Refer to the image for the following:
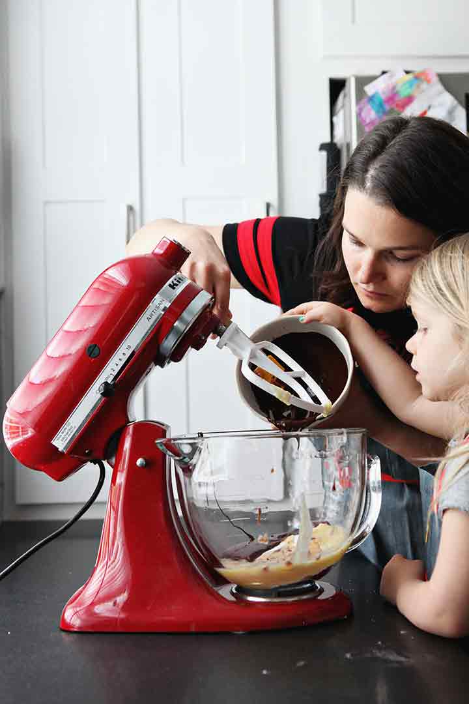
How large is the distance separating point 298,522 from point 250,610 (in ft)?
0.30

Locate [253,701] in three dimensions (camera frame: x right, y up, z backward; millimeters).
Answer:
(13, -242, -549)

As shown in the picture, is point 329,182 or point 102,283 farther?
point 329,182

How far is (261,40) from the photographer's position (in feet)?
8.51

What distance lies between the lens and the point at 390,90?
253 cm

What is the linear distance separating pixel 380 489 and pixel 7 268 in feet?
6.87

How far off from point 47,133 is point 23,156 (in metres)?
0.11

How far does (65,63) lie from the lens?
2594 millimetres

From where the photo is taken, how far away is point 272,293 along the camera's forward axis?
1504mm

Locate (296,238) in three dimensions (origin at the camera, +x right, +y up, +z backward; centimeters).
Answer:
(11, 21, -146)

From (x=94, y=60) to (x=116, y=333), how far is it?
2.08m

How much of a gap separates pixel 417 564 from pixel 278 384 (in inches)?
11.0

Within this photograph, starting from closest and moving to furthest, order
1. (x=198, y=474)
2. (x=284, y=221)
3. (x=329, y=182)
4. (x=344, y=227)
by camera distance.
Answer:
(x=198, y=474)
(x=344, y=227)
(x=284, y=221)
(x=329, y=182)

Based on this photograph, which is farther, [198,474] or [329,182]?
[329,182]

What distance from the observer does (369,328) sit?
1.05m

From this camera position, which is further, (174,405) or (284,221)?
(174,405)

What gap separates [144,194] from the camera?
2604 millimetres

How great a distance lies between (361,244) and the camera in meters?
1.10

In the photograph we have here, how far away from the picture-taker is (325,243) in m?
1.36

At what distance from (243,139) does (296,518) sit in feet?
6.84

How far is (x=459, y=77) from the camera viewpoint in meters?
2.54

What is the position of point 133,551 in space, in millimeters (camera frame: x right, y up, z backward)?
(-97, -190, -756)

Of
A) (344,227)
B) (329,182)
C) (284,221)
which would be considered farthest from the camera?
(329,182)
